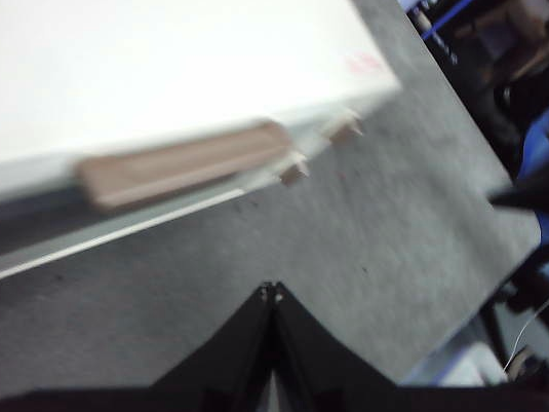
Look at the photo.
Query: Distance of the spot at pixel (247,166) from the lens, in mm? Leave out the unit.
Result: 273
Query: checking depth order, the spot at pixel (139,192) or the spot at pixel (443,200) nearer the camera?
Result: spot at pixel (139,192)
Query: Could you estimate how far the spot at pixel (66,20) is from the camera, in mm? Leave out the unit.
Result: 227
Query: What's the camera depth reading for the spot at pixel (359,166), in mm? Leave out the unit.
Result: 656
